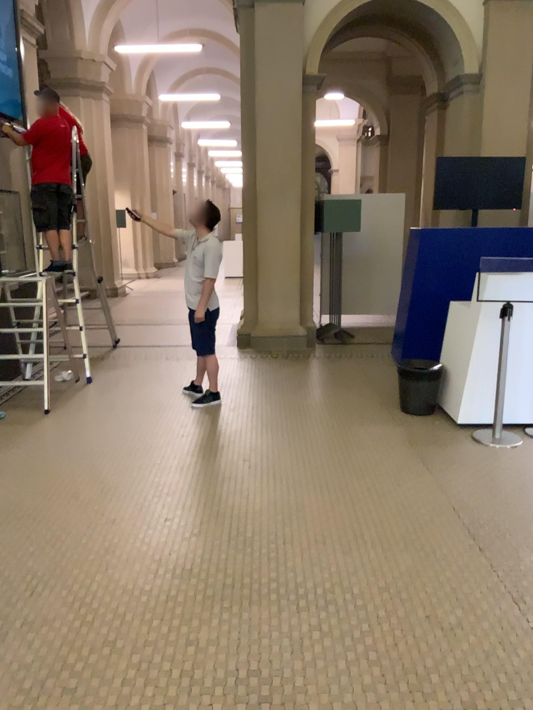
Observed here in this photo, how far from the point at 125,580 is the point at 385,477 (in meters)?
1.72

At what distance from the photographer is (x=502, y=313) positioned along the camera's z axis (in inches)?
168

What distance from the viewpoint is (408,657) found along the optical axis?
7.05 ft

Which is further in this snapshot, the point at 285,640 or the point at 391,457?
the point at 391,457

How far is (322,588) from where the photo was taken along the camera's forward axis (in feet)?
8.39

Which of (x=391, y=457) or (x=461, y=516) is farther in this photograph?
(x=391, y=457)

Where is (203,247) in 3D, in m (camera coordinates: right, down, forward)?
(-0.53, -0.86, 4.81)

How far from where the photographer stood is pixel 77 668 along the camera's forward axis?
6.95ft

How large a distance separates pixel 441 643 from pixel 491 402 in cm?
255

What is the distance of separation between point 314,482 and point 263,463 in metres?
0.43

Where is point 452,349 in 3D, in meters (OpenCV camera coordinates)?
(1.49, -0.03, 4.80)

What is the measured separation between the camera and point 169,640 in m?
2.25

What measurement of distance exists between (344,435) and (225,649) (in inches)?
92.0

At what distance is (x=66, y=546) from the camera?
9.48 ft

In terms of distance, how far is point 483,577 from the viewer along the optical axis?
2.63 m

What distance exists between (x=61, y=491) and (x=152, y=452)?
0.74 metres

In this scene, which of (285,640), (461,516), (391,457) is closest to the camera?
(285,640)

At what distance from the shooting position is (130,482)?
3.60 m

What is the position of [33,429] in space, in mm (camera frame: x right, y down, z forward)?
(-1774, 583, 4496)

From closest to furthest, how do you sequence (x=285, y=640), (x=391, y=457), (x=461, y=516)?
(x=285, y=640)
(x=461, y=516)
(x=391, y=457)

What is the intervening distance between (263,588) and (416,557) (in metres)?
0.75

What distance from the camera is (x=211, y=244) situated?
4.82 metres
